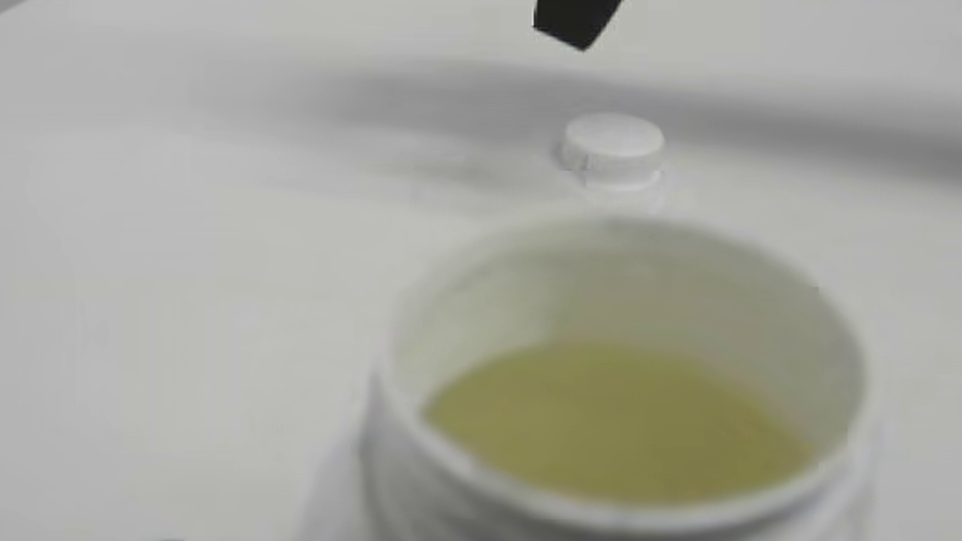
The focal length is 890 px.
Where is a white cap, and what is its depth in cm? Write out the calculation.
Position in the image: (612, 151)
Endpoints: (560, 144), (661, 158)
Size in the image = √((661 − 560)² + (158 − 144)²) = 102 px
Actual size ≈ 3.8 cm
Depth = focal length × actual size / size in the image = 890 × 3.8 / 102 = 33.2 cm
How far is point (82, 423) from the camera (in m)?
0.222
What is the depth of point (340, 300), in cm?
26.9
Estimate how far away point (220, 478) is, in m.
0.212
